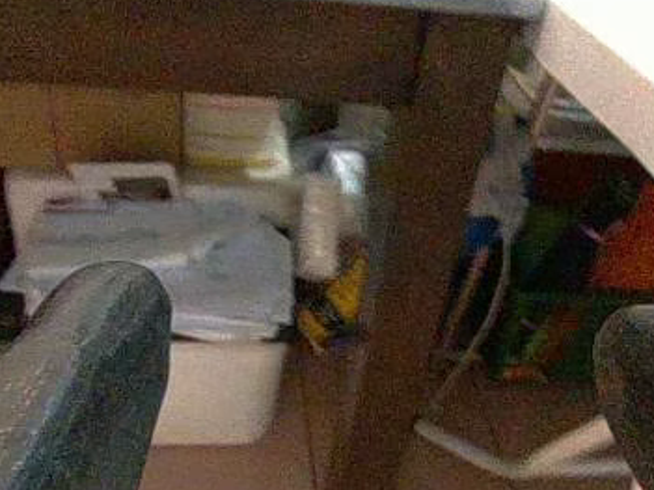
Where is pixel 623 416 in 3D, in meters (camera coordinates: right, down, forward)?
(0.039, 0.023, 0.098)

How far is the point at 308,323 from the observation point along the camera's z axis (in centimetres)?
113.7

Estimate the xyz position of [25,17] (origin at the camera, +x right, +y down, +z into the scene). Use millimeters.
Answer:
(-182, -136, 463)

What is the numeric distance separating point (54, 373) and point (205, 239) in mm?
917

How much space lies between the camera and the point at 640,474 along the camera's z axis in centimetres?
9.4

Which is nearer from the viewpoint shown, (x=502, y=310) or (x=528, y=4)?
(x=528, y=4)

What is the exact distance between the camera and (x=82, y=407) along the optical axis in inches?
2.76

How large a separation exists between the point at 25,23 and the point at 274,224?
25.44 inches

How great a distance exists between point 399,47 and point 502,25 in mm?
68

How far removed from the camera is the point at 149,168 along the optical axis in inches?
39.51

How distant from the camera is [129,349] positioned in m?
0.084

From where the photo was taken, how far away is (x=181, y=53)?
487mm

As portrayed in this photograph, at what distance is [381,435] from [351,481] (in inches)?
3.06

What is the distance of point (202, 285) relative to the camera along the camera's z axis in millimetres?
935

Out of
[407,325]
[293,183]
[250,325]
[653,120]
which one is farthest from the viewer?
[293,183]

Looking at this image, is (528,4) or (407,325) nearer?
(528,4)

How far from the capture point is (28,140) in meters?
1.012

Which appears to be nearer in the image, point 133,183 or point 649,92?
point 649,92

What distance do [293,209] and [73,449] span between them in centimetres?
102.7

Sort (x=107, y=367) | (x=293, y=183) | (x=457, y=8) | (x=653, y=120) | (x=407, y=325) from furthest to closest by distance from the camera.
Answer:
1. (x=293, y=183)
2. (x=407, y=325)
3. (x=457, y=8)
4. (x=653, y=120)
5. (x=107, y=367)

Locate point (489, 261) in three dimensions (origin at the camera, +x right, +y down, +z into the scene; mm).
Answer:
(224, 25, 1050)

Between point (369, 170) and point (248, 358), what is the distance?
37.0 centimetres

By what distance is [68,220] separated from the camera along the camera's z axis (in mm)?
1000
